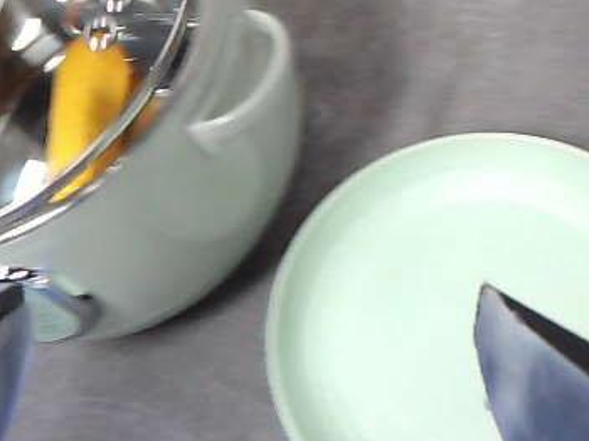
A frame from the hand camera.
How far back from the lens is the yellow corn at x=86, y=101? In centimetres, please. About 43.4 cm.
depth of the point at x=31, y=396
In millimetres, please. The point at x=31, y=396 sits about 461 mm away.
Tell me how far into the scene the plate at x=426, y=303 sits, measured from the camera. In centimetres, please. 39.2 cm or so.
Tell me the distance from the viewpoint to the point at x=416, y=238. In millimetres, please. It's roughly 408 mm from the lens.
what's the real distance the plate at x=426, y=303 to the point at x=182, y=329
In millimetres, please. That's roughly 143 mm.
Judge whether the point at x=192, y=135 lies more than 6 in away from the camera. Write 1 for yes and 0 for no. 1
